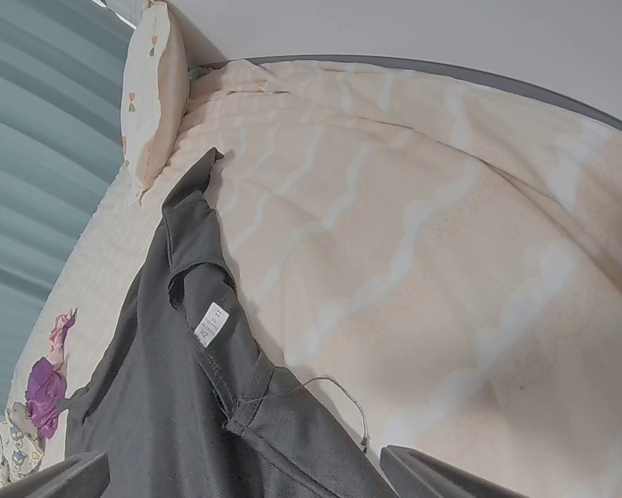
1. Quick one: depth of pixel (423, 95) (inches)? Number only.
7.9
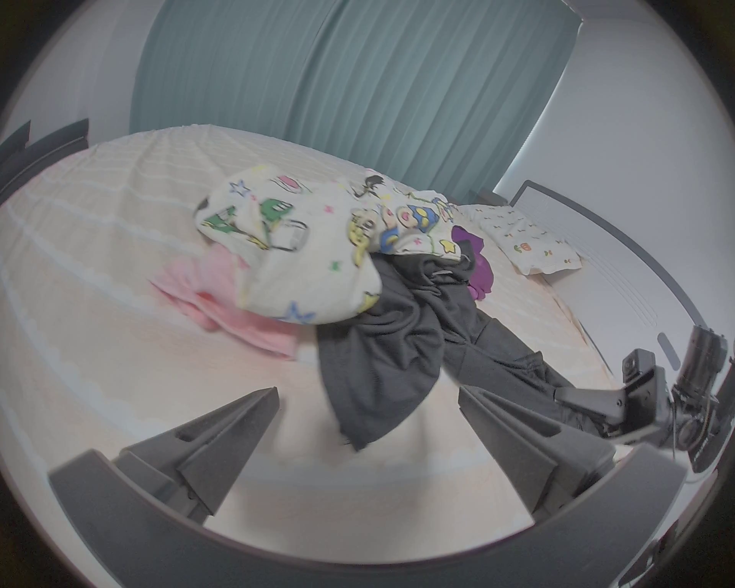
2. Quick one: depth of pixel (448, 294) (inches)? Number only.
7.9
